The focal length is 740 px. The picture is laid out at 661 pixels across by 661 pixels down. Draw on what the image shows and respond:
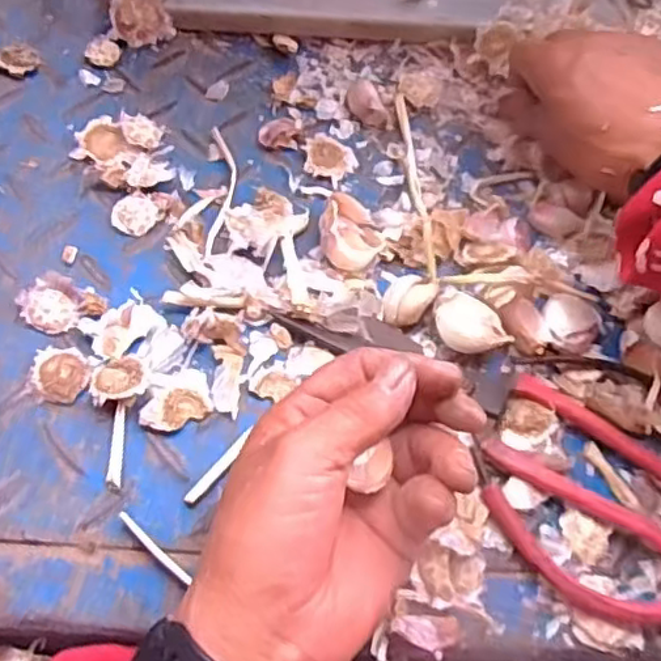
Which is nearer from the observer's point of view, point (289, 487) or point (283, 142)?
point (289, 487)

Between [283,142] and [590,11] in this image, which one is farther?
[590,11]

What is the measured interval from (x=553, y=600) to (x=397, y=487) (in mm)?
85

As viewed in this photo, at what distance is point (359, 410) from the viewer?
0.28 meters

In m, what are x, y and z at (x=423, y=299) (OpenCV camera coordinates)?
(0.043, -0.017, 0.370)

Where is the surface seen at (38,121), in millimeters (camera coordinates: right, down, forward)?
(-164, -117, 391)

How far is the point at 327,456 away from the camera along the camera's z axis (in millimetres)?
270

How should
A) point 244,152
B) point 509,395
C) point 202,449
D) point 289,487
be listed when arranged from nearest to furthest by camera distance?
point 289,487
point 202,449
point 509,395
point 244,152

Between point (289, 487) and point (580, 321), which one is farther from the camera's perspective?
point (580, 321)

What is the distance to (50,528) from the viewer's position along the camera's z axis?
30.3 centimetres

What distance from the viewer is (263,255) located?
0.37 metres

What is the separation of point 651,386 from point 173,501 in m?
0.23

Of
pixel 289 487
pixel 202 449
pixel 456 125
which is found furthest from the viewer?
pixel 456 125

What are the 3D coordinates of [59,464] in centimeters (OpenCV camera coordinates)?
(-11.5, 5.6, 31.4)

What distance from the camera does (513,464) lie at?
0.35m

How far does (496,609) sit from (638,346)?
0.459ft

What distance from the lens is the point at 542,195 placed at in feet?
1.38

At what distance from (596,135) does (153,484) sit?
256 mm

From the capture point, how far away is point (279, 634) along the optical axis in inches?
10.24

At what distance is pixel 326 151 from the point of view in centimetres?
41.3

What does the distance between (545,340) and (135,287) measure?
198 millimetres

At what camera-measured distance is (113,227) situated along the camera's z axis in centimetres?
36.8

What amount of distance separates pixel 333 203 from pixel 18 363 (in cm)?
17.0
